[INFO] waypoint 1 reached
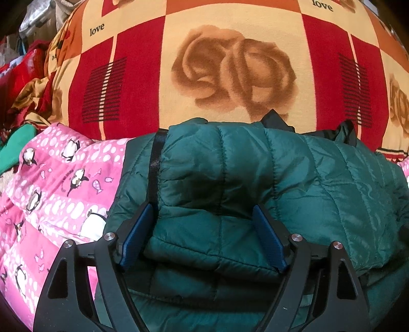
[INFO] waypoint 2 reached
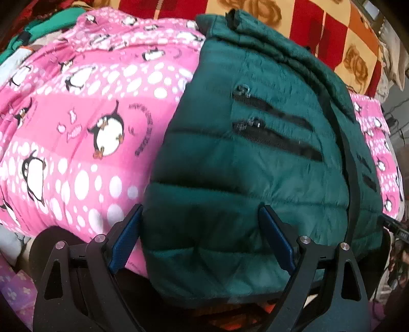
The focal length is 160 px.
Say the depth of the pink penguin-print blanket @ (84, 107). The pink penguin-print blanket @ (84, 107) sits about 0.130 m away.
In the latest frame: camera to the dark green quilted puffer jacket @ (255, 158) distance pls Close to 0.117 m.
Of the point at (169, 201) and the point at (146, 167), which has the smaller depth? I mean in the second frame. The point at (169, 201), it seems.
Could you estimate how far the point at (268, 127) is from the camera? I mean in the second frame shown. That's 0.134 m.
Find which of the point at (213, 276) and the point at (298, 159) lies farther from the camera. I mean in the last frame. The point at (298, 159) sits farther back.
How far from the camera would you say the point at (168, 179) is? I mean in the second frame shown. About 0.102 m from the camera.
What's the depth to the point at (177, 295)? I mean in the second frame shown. About 0.082 m from the camera.
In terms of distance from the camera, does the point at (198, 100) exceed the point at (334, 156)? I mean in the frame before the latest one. yes
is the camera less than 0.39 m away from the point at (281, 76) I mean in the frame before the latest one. yes
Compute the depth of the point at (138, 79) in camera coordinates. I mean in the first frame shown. Its depth is about 0.237 m.
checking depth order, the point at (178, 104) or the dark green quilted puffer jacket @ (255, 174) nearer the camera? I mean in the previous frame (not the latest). It's the dark green quilted puffer jacket @ (255, 174).
